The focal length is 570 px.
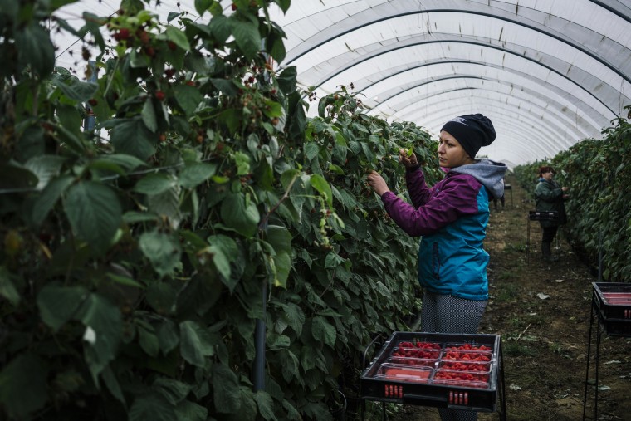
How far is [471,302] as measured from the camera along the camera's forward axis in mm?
2939

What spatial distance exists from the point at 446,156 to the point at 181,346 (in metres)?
2.05

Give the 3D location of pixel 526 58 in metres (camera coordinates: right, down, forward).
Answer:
(4.13, -2.97, 11.09)

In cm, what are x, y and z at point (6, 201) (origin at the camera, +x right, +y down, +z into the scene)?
(-60, -2, 109)

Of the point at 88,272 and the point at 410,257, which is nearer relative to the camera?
the point at 88,272

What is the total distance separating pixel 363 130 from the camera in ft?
10.4

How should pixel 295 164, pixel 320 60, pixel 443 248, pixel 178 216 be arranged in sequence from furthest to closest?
pixel 320 60 > pixel 443 248 > pixel 295 164 > pixel 178 216

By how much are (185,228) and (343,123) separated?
1674mm

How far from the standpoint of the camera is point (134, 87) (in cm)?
170

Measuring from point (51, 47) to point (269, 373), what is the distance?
165 cm

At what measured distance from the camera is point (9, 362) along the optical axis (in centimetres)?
112

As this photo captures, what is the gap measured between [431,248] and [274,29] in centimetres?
163

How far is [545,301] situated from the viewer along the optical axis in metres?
7.73

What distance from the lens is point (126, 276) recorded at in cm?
120

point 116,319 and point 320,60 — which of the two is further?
point 320,60

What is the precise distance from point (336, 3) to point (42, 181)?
7.41m

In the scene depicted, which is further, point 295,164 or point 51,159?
point 295,164

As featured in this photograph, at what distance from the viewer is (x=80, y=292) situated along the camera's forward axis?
1080mm

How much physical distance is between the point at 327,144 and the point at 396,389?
45.0 inches

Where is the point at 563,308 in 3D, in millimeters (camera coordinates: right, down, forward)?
(3203, 1266, 7332)

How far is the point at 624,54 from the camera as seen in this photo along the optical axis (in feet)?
28.3

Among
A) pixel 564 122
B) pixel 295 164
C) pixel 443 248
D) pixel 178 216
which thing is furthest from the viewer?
pixel 564 122

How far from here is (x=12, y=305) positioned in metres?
1.26
